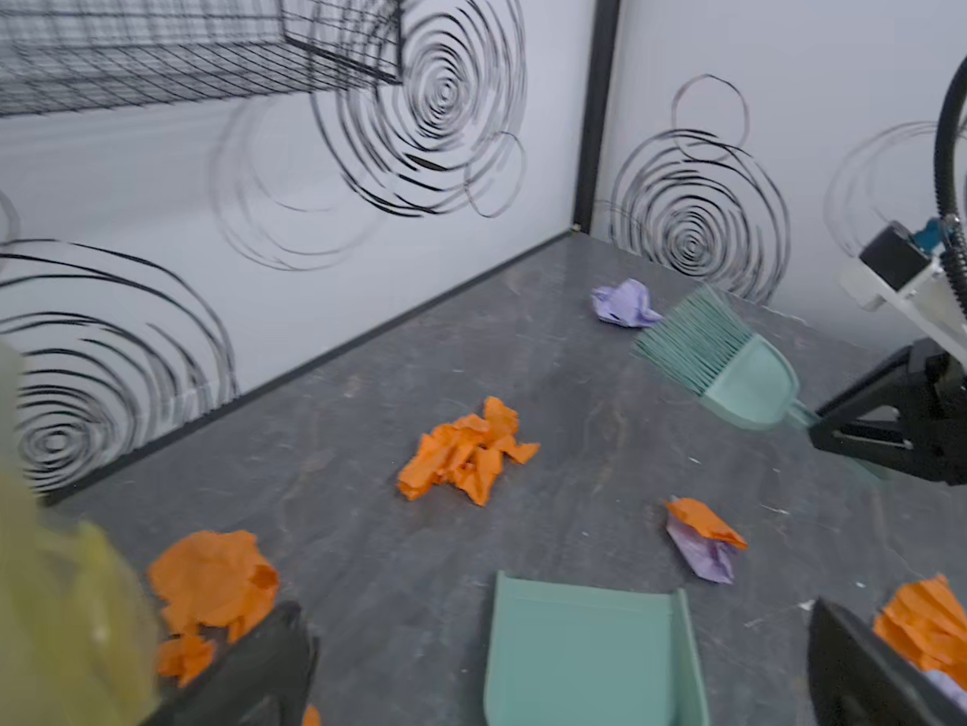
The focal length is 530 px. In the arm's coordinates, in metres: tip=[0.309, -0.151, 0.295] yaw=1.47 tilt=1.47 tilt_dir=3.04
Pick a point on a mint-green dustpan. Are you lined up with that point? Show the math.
Mint-green dustpan: at (594, 670)
Where the gripper would land if lowered vertically: below the image
Gap right in the image ≈ 0.045 m
Gap up in the image ≈ 0.138 m
Image right, in the arm's axes = (cos(yaw), sin(yaw)) = (cos(1.47), sin(1.47)) = (0.101, 0.995)
Image up, in the arm's axes = (-sin(yaw), cos(yaw)) = (-0.995, 0.101)
Move = gap right × image right + gap up × image up = 0.045 × (0.101, 0.995) + 0.138 × (-0.995, 0.101) = (-0.133, 0.059) m
New position = tip + move = (0.309, -0.151) + (-0.133, 0.059) = (0.176, -0.092) m
Distance to move = √((-0.133)² + 0.059²) = 0.145 m
Lined up (within 0.02 m)? 0.145 ≥ 0.02, so no
